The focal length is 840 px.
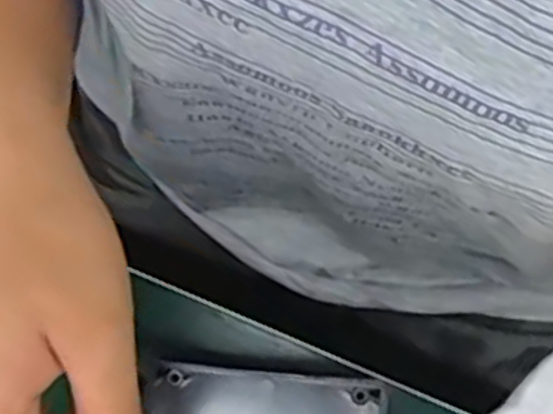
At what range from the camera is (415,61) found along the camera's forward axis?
230 millimetres

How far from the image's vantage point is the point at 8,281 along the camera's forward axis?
0.744ft

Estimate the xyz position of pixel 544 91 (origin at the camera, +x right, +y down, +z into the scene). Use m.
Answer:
(0.069, -0.030, 0.219)

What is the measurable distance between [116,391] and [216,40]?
0.356ft

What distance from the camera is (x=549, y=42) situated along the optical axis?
0.209 meters

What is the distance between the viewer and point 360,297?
489mm

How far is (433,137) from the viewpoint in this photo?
0.818 feet

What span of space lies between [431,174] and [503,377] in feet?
0.806

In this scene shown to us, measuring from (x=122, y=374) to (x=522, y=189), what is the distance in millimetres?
130

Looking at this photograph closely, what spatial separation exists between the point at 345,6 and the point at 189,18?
0.052m

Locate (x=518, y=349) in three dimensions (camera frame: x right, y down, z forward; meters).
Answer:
(0.135, 0.080, 0.473)

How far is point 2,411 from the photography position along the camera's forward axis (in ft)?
0.746

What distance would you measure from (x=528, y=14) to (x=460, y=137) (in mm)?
47

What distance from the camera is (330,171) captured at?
1.086 ft

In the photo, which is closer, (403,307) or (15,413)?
(15,413)

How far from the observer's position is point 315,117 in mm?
276

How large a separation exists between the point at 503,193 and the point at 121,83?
0.619 feet

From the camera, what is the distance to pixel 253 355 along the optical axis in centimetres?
33.8

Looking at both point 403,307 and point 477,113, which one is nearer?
point 477,113

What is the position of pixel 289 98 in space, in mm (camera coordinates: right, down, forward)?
(4, -35, 271)

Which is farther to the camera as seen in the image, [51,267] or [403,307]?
[403,307]
